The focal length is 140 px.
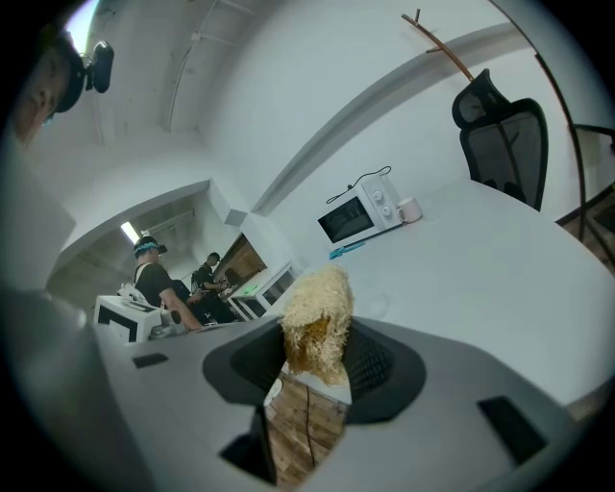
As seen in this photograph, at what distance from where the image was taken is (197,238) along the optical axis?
357.9cm

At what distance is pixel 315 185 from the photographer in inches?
47.26

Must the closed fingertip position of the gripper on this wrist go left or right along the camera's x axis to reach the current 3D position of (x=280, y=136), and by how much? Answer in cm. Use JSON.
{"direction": "left", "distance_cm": 24.8}

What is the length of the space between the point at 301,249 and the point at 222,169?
1429mm

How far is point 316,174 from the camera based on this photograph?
1145 millimetres

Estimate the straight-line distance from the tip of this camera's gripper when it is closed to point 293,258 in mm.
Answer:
1700

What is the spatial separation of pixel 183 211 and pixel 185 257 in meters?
1.83

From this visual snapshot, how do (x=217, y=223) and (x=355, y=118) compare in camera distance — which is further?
(x=217, y=223)

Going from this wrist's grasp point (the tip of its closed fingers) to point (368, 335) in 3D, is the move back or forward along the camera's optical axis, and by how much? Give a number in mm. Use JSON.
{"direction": "back", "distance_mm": 34}

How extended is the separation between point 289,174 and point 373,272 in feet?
3.90

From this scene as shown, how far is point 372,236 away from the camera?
0.69m

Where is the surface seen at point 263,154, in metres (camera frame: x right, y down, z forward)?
(-0.434, -0.804, 1.143)

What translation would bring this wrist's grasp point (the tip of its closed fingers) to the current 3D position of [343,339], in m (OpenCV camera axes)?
(0.029, 0.015, -0.015)

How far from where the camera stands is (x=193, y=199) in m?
2.62

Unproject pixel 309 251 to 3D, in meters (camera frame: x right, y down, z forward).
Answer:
(-0.025, 0.084, 1.612)

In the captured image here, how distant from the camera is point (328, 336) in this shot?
0.298ft

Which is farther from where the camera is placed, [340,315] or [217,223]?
[217,223]

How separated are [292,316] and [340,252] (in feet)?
2.21

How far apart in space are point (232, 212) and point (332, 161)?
48.88 inches

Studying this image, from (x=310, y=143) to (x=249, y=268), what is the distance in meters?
2.56

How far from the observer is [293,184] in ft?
4.30

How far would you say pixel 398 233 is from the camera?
0.54 meters

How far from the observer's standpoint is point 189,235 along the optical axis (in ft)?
12.56

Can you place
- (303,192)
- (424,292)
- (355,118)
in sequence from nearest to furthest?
1. (424,292)
2. (355,118)
3. (303,192)

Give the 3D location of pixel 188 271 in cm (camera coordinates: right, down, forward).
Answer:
(-391.8, 88.1, 374.1)

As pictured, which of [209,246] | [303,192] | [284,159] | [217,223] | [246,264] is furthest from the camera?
[209,246]

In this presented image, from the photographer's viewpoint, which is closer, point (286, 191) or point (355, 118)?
point (355, 118)
